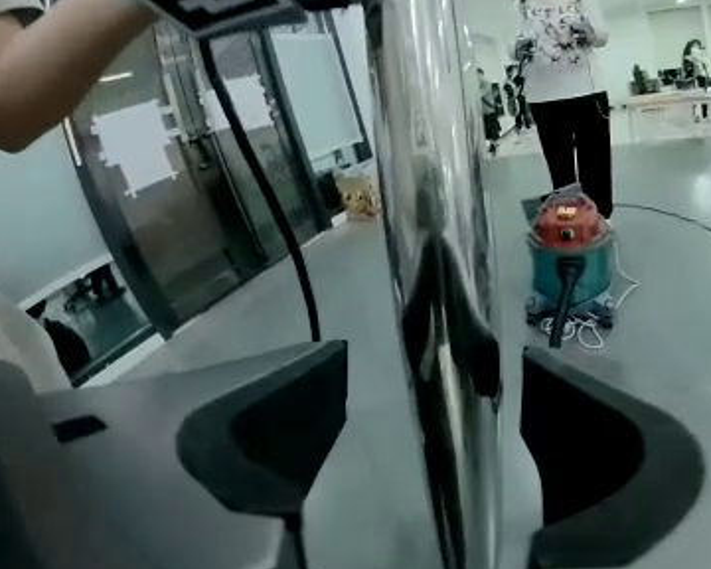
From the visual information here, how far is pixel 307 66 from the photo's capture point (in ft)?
8.335

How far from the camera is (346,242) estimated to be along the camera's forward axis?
2.587 meters

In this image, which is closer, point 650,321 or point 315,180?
point 650,321

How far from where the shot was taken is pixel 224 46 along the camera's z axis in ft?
6.345

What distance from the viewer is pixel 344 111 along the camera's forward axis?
2980 millimetres

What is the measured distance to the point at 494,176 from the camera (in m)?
2.867

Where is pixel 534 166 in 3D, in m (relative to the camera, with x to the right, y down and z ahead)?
(1.943, -1.233, 2.688)

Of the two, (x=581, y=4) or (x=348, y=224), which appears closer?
(x=581, y=4)

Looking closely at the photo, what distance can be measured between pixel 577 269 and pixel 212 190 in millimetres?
2392

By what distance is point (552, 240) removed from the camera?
2.848ft

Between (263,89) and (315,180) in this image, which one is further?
(315,180)

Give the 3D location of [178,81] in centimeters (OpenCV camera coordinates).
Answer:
(-139.3, -136.6, 179.8)

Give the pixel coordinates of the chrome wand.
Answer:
(431, 105)

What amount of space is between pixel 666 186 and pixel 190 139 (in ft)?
11.597

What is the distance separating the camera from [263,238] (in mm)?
2570

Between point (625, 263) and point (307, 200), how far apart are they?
8.539 ft

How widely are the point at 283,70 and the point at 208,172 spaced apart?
4.086ft

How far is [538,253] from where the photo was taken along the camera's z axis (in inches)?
37.90
